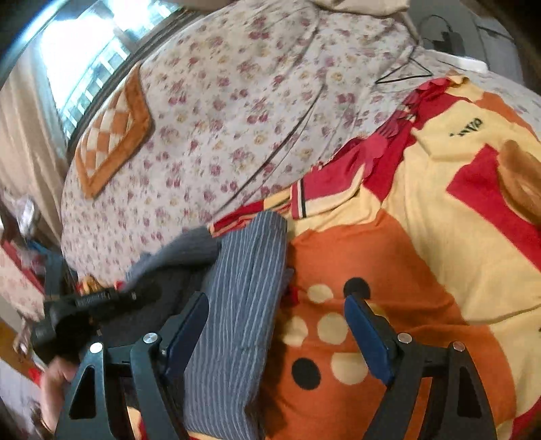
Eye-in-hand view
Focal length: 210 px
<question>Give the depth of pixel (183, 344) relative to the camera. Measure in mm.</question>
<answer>77mm</answer>
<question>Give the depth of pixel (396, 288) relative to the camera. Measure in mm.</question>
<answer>175mm</answer>
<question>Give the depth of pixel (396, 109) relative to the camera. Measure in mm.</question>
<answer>235mm</answer>
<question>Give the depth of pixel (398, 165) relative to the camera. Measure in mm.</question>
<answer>222mm</answer>
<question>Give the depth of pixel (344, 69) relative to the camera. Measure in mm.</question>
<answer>320mm</answer>
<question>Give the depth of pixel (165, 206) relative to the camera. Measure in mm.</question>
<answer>486mm</answer>
